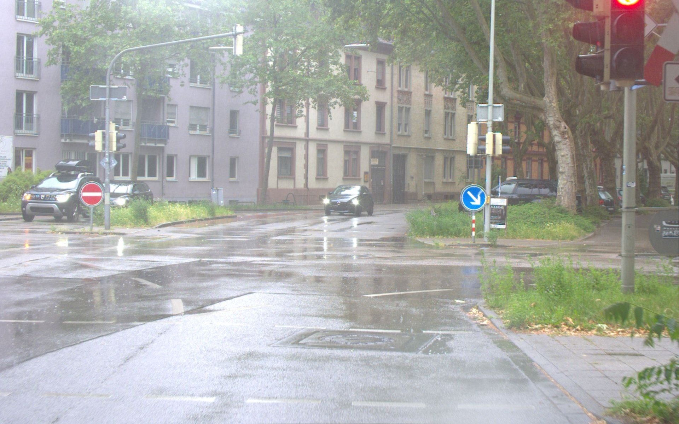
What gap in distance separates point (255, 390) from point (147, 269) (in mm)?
24756

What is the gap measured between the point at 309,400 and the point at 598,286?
22.6ft

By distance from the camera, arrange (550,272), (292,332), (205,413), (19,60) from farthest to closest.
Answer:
(19,60) > (550,272) > (292,332) > (205,413)

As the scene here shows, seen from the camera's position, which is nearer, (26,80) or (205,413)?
(205,413)

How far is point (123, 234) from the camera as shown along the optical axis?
31913 millimetres

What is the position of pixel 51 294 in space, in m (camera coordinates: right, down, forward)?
(-7.62, 2.29, 32.31)

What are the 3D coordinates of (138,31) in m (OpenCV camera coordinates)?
(-8.87, -7.81, 54.06)

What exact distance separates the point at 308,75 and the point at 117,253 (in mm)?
34080

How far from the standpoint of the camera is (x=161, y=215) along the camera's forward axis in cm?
3849

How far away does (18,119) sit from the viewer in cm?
5815

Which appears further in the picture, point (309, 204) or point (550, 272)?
point (309, 204)

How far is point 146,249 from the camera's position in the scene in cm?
3287

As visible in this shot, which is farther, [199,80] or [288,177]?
[288,177]

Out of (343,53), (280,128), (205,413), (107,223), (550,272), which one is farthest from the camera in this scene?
(280,128)

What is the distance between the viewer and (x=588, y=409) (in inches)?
319

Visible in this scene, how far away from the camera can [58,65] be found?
60269 millimetres

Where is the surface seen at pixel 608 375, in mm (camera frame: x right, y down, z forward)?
(2139, 1316, 9550)

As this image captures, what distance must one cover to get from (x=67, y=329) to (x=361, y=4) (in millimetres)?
17362

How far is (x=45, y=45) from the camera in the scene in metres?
59.8

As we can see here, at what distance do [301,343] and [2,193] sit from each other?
41009 millimetres

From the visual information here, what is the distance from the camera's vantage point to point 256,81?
222ft

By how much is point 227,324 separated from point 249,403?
12.8 feet

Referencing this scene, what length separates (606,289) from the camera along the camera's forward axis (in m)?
14.3
